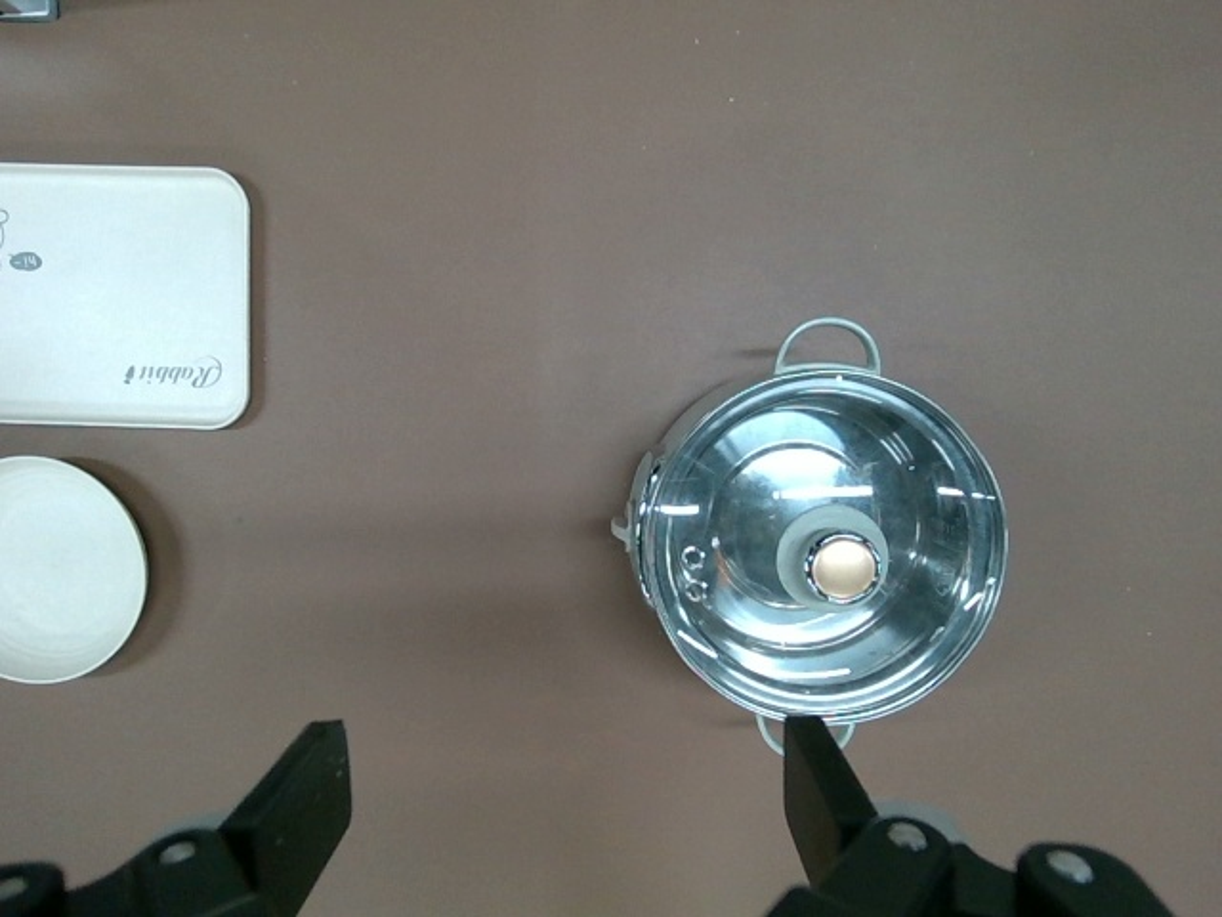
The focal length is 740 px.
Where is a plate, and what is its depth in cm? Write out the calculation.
Pixel: (73, 564)
Edges: (73, 467), (73, 677)
Apparent size = 677 - 467 = 210 px
True size: about 18.6 cm
Depth = focal length * true size / apparent size = 740 * 18.6 / 210 = 65.5 cm
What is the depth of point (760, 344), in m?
0.619
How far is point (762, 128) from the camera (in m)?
0.606
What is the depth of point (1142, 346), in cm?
60.5
